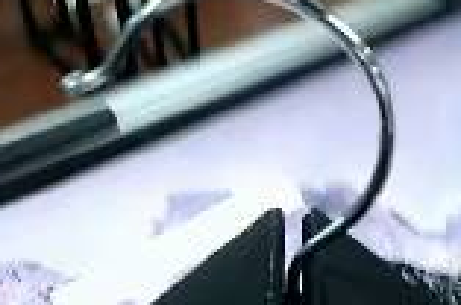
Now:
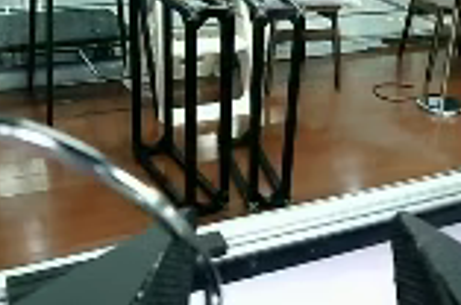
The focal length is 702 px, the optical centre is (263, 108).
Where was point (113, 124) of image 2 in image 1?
[2, 10]
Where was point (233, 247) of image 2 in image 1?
[126, 117]
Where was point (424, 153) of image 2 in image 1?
out of view
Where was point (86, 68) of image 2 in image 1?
out of view
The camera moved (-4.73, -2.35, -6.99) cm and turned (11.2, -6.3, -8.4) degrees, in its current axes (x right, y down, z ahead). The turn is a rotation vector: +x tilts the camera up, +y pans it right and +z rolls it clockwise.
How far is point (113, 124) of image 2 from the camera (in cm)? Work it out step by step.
Match in image 1: (2, 10)
Lens distortion: small
Without the rotation = (2, 10) rotated by (-11.2, 6.3, 8.4) degrees = (96, 119)
Shift in x = 96 - 113 = -17 px
Pixels from centre = 96 - 263 = -167 px
Depth = (focal length · move right - pixels from centre · move ahead) / shift = (702 · (-4.73) - (-167) · (-6.99)) / (-17) = (-3320.46 - 1167.33) / (-17) = -4487.79 / (-17) = 264.0 cm
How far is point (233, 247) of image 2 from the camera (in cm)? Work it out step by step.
Match in image 1: (126, 117)
Lens distortion: small
Without the rotation = (126, 117) rotated by (-11.2, 6.3, 8.4) degrees = (193, 240)
Shift in x = 193 - 233 = -40 px
Pixels from centre = 193 - 263 = -70 px
Depth = (focal length · move right - pixels from centre · move ahead) / shift = (702 · (-4.73) - (-70) · (-6.99)) / (-40) = (-3320.46 - 489.3) / (-40) = -3809.76 / (-40) = 95.2 cm
